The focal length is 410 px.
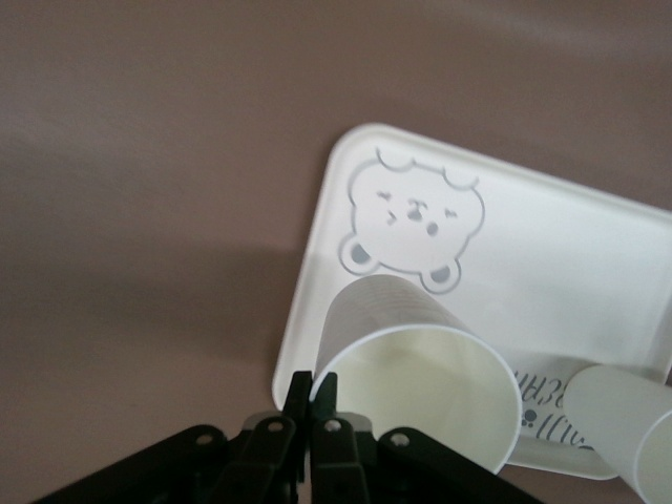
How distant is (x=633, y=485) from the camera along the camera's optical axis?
254 mm

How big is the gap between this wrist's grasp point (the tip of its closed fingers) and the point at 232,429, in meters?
0.164

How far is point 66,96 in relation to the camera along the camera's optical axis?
0.257 meters

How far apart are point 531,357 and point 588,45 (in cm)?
23.6

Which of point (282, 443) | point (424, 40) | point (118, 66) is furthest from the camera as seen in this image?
point (424, 40)

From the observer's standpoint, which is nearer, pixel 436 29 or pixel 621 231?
pixel 436 29

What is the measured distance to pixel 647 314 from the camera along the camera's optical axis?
1.066ft

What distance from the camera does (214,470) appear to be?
10.8 centimetres

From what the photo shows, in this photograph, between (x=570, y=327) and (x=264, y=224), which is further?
(x=570, y=327)

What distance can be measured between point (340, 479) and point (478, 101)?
0.273 meters

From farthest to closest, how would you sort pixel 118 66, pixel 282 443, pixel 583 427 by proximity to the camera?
1. pixel 583 427
2. pixel 118 66
3. pixel 282 443

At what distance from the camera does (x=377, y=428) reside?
20.3cm

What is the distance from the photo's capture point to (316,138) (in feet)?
0.913

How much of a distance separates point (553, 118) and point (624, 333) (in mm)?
181

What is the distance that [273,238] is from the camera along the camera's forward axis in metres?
0.284

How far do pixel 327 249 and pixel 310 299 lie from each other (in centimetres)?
3.8

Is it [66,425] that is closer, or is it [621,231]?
[66,425]

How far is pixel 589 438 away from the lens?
0.968ft

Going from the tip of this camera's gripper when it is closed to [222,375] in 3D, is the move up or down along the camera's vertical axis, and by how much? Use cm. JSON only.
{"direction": "down", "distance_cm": 2.3}

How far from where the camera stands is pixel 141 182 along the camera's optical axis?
269mm

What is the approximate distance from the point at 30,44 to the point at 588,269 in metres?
0.414

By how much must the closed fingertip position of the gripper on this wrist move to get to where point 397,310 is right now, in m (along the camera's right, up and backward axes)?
(0.036, 0.039, -0.015)

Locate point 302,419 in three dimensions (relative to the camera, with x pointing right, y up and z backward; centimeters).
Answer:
(-1.2, -5.3, -13.1)

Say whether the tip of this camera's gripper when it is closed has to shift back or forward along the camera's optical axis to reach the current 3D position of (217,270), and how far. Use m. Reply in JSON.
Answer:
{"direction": "forward", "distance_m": 0.118}

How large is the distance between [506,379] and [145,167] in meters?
0.247

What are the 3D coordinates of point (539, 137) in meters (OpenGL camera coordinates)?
(0.147, 0.088, -0.297)

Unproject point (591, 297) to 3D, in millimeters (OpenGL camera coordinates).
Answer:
(198, -32, -317)
